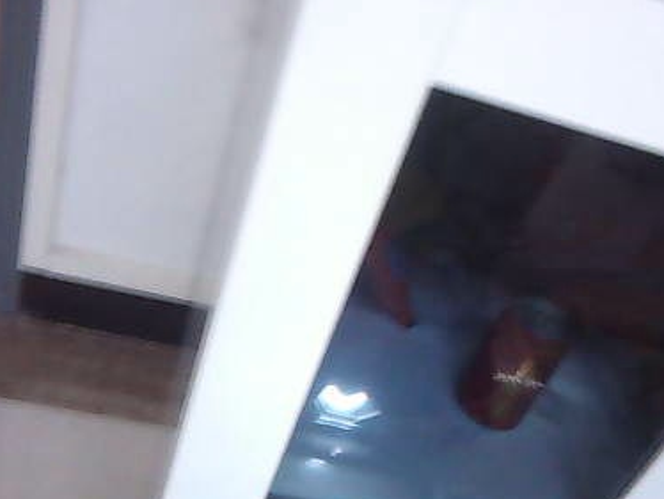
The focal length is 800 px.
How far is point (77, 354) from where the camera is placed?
1272 mm

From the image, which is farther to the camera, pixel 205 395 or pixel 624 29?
pixel 205 395

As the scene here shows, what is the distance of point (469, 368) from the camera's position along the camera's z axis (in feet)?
2.40

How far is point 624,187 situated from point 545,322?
0.18 metres

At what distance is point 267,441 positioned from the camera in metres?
0.54

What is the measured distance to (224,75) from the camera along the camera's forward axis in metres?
1.04

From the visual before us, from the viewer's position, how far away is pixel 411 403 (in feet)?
2.32

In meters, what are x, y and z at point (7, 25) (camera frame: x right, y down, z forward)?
(-0.390, -0.268, 1.003)

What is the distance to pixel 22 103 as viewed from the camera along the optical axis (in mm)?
1060

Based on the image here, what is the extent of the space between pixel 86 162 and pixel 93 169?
1.3 centimetres

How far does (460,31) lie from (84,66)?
75.4 cm

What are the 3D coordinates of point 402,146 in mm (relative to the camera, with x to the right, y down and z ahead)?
(36, -53, 417)

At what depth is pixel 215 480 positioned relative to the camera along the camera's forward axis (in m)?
0.56

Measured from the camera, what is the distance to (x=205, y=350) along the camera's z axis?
1.640 ft

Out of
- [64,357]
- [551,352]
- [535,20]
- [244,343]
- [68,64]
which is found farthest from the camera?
[64,357]

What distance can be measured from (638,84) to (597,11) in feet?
0.15

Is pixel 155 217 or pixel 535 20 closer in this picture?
pixel 535 20
